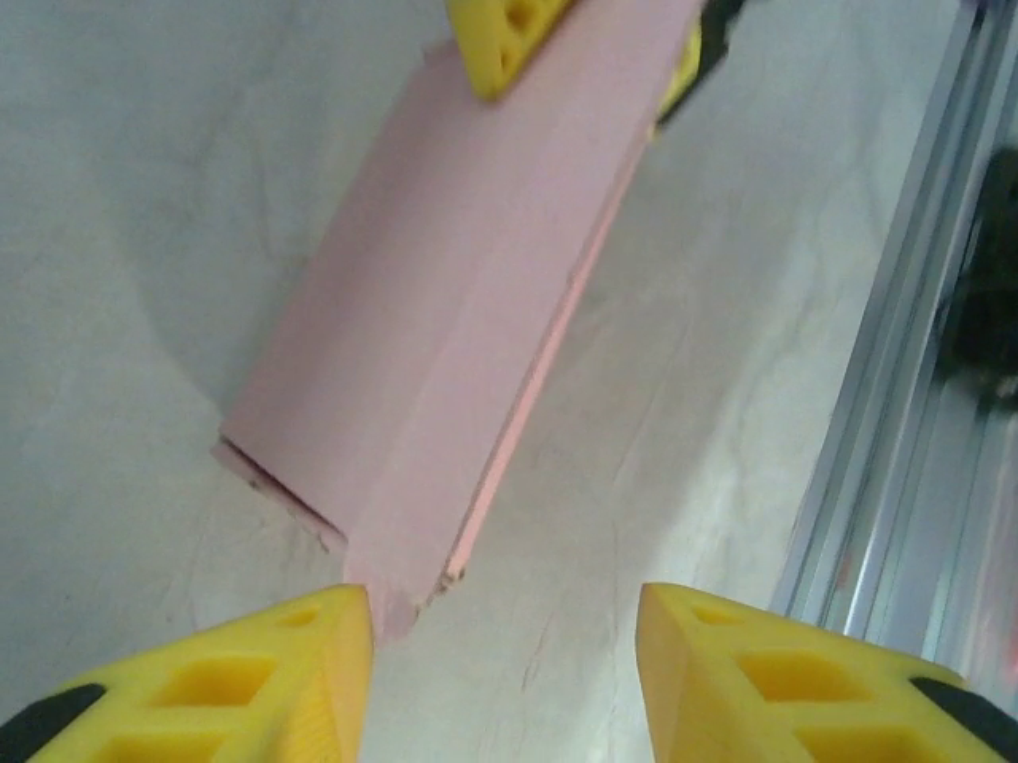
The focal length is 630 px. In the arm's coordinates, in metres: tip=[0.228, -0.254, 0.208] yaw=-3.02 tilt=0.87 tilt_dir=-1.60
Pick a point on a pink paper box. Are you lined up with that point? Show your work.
Pink paper box: pixel (379, 412)
Going straight down, the gripper lands at: (427, 637)
Gap right in the picture: about -0.023 m
Gap up in the picture: about 0.063 m
Picture right, in the arm's axes = (cos(yaw), sin(yaw)) = (cos(-3.02), sin(-3.02)) = (-0.993, -0.121)
Picture up, in the arm's axes = (-sin(yaw), cos(yaw)) = (0.121, -0.993)
Move = gap right * picture right + gap up * picture up = -0.023 * (-0.993, -0.121) + 0.063 * (0.121, -0.993) = (0.030, -0.060) m
Target = tip + move = (0.228, -0.254) + (0.030, -0.060) = (0.258, -0.314) m
Length of the move = sqrt(0.030^2 + (-0.060)^2) = 0.067 m
Lined up (within 0.02 m)? 0.067 >= 0.02, so no
